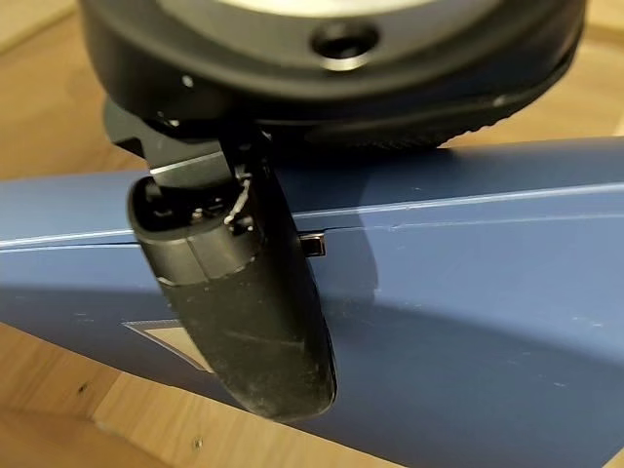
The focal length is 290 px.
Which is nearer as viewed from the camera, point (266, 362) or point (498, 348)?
point (266, 362)

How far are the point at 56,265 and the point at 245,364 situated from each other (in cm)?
8.6

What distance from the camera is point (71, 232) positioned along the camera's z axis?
0.318 feet

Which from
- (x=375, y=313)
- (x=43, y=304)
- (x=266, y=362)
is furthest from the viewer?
(x=43, y=304)

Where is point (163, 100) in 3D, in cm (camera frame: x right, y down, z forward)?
(-2.6, -2.6, 5.3)

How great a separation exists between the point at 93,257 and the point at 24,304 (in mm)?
70

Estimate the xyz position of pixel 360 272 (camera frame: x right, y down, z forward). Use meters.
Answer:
(0.015, 0.009, 0.091)

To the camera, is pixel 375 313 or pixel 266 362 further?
pixel 375 313

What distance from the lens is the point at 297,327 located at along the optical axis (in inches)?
2.79

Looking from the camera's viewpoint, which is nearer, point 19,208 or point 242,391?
point 242,391

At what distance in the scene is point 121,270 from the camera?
0.344ft

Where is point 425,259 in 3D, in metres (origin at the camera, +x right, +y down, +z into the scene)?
(0.033, 0.005, 0.086)

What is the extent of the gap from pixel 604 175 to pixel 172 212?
0.106 meters

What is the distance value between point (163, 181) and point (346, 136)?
0.130 ft

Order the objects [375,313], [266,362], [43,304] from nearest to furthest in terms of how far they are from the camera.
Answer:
[266,362]
[375,313]
[43,304]

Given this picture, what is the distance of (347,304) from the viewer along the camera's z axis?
101mm

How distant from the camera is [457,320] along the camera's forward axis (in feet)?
0.329

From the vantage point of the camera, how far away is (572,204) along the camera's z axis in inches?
2.97

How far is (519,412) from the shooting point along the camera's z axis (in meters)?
0.130

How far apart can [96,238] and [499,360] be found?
14.9cm

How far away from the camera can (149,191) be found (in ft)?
0.205

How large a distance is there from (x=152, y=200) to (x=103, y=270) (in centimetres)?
6.3

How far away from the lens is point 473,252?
8.3 centimetres
